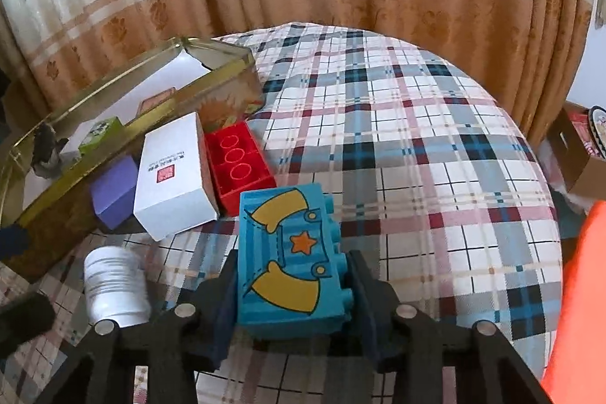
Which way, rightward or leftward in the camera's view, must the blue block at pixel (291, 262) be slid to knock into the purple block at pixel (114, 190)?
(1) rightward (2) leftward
(2) leftward
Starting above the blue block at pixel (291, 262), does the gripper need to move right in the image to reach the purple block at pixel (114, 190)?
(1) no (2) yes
(1) no
